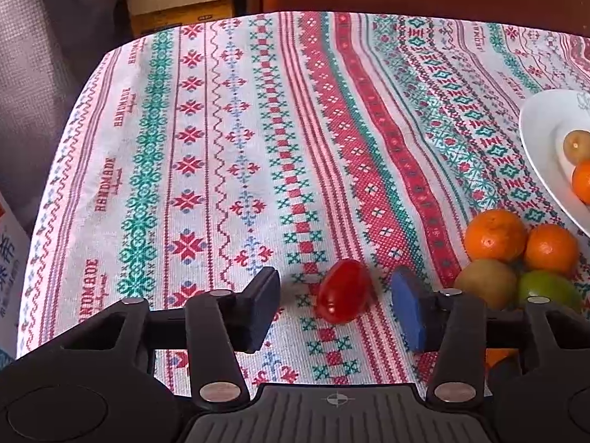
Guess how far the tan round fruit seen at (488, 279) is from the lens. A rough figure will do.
16 cm
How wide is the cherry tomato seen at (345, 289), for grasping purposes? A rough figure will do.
2 cm
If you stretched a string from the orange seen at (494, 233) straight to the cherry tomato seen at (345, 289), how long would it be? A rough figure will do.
8 cm
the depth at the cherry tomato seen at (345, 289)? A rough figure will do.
16 cm
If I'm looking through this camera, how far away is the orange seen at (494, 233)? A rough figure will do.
18 cm
